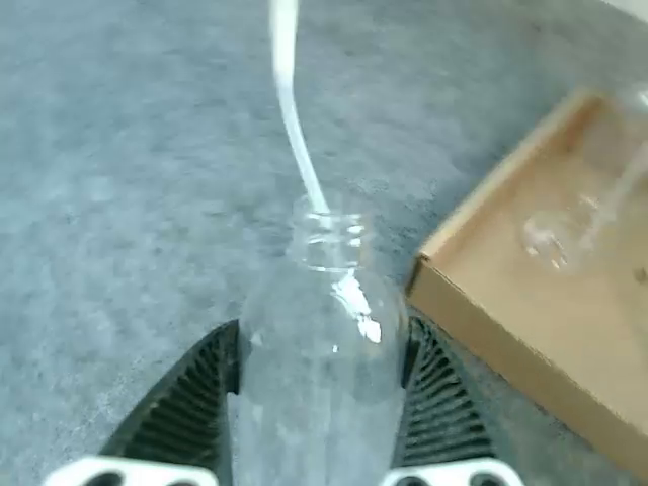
Could you work out the distance between the spot at column 273, row 170 and the spot at column 615, row 441?
a) 0.205 meters b) 0.123 meters c) 0.073 meters
a
Which of these is closer to the viewer: the spot at column 468, row 433 or the spot at column 464, row 271?
a) the spot at column 468, row 433 b) the spot at column 464, row 271
a
What's the camera's distance to the spot at column 483, row 279?
a) 0.228 meters b) 0.441 meters
a
Tell me which of the spot at column 615, row 441 and the spot at column 511, row 192 is more distant from the lens.
a) the spot at column 511, row 192 b) the spot at column 615, row 441
a
Measure the straight-line distance from the spot at column 468, row 433 to the spot at column 447, row 154.
a) 0.051 meters b) 0.215 meters c) 0.025 meters d) 0.104 meters
b
How far does the camera sit from the spot at column 447, row 154?
a) 0.160 meters b) 0.275 meters c) 0.473 meters
b
distance from camera to the spot at column 273, row 170?
a) 0.264 meters b) 0.978 meters c) 0.137 meters d) 0.508 meters
a
